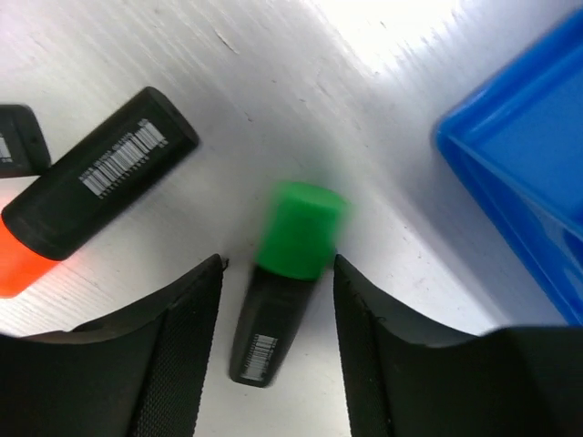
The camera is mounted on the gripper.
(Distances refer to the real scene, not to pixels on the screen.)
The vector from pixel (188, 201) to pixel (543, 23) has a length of 13 centimeters.
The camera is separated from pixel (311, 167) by 13 centimeters.
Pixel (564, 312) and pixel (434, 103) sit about 11 centimeters from each other.
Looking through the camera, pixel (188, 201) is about 14 centimeters away.
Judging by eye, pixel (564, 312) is 15 centimeters from the camera.
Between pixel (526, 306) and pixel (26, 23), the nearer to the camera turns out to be pixel (26, 23).
